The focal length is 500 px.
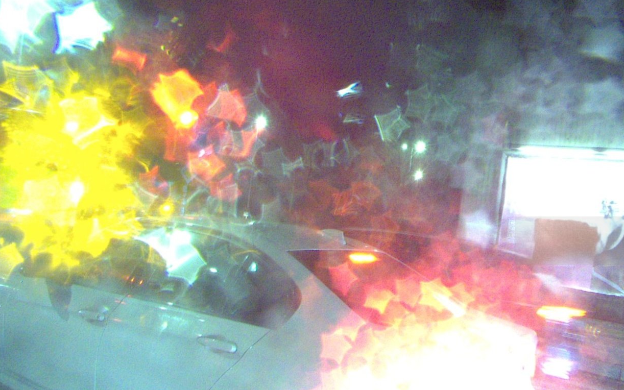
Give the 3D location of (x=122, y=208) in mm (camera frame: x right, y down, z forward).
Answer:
(-8198, 586, 22732)

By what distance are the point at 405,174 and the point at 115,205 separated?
71.0 ft

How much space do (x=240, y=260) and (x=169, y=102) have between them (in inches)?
2613

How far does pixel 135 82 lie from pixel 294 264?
240 ft

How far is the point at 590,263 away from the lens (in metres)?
9.49

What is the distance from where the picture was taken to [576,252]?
9639 mm

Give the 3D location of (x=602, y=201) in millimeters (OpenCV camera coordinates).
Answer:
(5705, 114, 9492)

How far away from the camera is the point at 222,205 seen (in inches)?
2481

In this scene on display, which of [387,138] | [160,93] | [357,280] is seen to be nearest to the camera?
[357,280]

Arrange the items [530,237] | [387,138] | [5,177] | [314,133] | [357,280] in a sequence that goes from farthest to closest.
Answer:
[387,138] > [314,133] > [5,177] > [530,237] > [357,280]

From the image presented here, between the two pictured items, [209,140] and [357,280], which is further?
[209,140]

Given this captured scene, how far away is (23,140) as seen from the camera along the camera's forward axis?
41.5 ft

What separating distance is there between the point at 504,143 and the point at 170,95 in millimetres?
60043

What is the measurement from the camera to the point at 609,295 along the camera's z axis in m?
9.17

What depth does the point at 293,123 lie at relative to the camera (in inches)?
1174

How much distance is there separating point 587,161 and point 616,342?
12.1 ft

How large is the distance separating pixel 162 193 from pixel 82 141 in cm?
1451

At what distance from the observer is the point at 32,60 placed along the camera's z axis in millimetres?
26083

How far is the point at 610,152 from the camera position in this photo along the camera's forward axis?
9007 millimetres

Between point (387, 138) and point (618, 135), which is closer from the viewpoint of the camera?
point (618, 135)

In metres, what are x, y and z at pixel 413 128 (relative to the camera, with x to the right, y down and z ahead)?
(7.34, -4.60, 36.01)

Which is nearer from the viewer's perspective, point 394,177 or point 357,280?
point 357,280

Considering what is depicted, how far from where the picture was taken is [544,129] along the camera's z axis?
10.3 m
